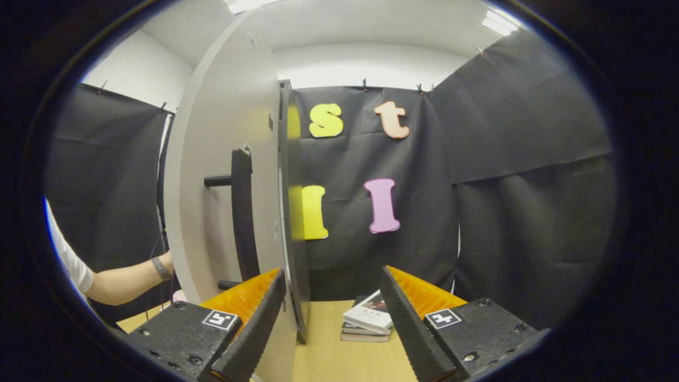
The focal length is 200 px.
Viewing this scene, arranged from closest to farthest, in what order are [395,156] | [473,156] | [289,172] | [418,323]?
[418,323]
[289,172]
[473,156]
[395,156]

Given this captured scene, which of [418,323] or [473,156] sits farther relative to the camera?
[473,156]

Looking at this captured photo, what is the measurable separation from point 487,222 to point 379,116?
0.852 m

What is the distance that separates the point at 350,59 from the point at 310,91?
0.513 metres

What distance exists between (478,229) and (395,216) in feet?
1.433

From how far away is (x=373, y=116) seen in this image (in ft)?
3.398

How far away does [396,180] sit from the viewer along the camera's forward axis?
942mm

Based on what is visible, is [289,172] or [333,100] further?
[333,100]

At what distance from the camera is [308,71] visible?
117.5 cm

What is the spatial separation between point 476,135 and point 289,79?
84.1cm

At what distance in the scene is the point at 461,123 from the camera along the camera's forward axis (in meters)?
0.797

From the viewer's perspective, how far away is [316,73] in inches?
45.63

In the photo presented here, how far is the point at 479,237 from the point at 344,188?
2.443ft

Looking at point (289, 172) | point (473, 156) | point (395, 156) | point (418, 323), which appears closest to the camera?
point (418, 323)

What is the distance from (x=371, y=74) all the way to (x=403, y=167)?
32.26 inches

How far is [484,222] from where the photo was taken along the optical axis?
695 millimetres

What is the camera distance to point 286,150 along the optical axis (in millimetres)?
455

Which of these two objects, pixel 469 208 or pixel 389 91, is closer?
pixel 469 208

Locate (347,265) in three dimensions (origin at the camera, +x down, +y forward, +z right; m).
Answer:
(0.421, 0.900, 0.042)

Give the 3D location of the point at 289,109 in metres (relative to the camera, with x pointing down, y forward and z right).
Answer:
(-0.267, 0.496, -0.139)

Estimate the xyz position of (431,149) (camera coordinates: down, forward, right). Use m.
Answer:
(-0.263, 0.952, 0.507)

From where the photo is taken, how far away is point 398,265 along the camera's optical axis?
0.876 metres

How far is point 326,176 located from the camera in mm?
1011
